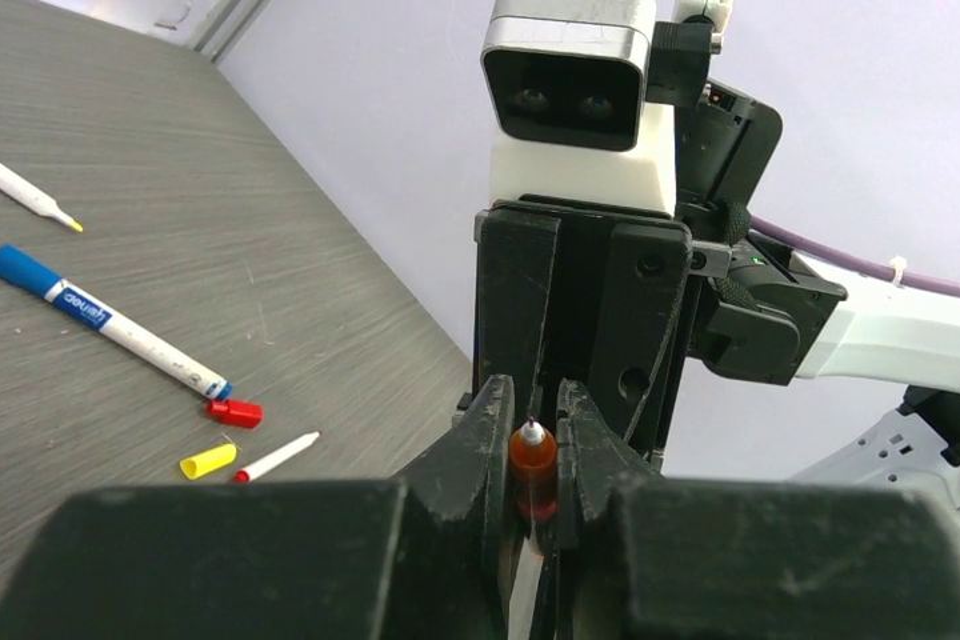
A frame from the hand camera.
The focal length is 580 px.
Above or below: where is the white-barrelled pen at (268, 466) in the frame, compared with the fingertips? The white-barrelled pen at (268, 466) appears below the fingertips in the frame.
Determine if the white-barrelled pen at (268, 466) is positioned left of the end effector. yes
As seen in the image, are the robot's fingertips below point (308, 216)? Yes.
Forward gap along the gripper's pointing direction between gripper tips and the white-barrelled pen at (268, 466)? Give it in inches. 3.3 in in the pointing direction.
